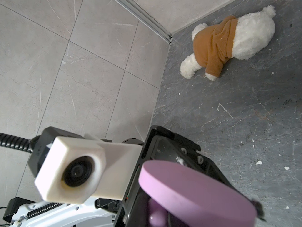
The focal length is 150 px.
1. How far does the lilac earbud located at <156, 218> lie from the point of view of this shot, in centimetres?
7.5 cm
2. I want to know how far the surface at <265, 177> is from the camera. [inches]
13.3 in
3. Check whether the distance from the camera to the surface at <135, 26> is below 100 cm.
Yes
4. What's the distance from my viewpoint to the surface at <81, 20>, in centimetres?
65.2 cm
